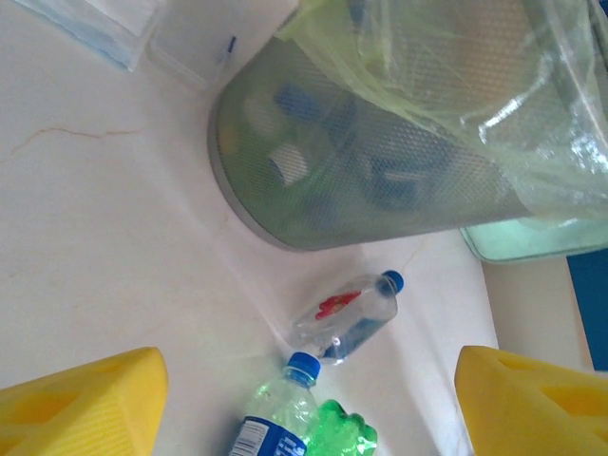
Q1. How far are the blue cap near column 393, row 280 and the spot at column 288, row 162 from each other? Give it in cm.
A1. approx 23.5 cm

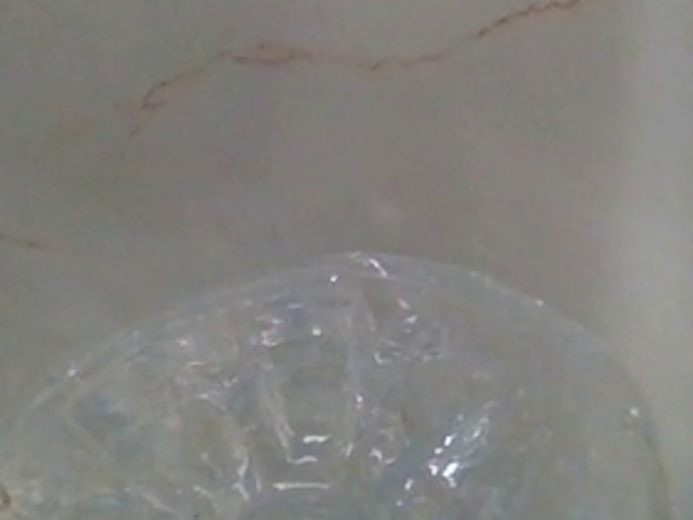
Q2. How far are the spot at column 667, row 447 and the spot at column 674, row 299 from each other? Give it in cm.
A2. approx 2.2 cm

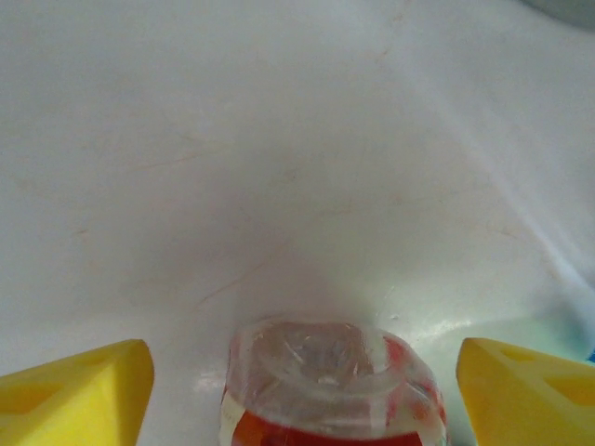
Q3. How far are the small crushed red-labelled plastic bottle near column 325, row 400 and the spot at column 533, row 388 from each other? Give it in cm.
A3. approx 4.2 cm

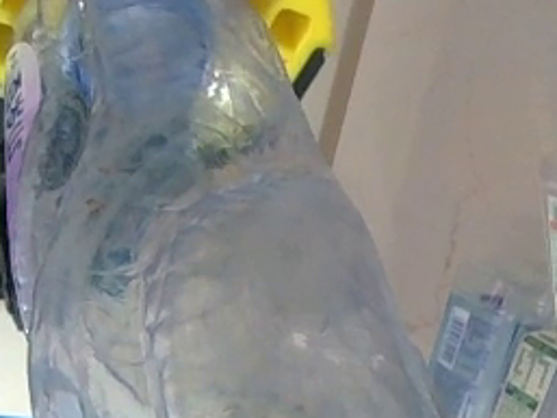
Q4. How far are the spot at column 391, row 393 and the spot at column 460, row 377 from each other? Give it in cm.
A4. approx 36.7 cm

